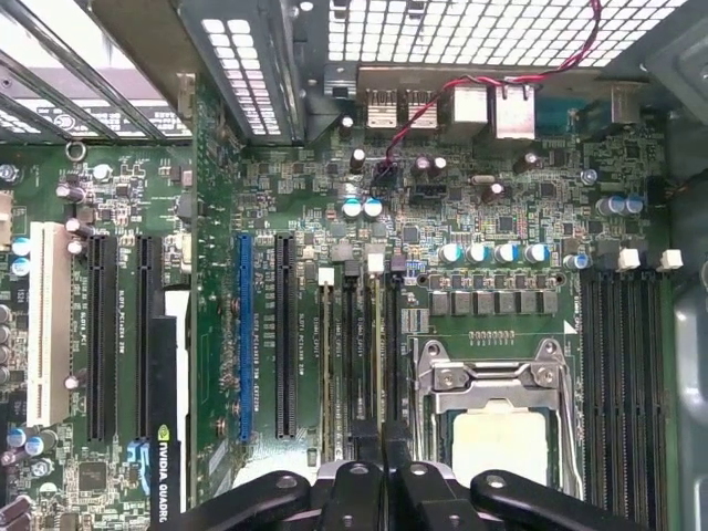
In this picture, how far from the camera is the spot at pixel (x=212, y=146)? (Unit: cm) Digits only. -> 14.7
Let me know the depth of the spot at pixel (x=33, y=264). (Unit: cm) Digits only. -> 18.3
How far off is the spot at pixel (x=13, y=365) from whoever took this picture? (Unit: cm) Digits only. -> 19.1
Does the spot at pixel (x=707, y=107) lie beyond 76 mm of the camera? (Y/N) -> Y
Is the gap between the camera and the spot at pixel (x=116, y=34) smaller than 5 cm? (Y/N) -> N
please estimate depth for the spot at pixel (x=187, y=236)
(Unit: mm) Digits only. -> 131
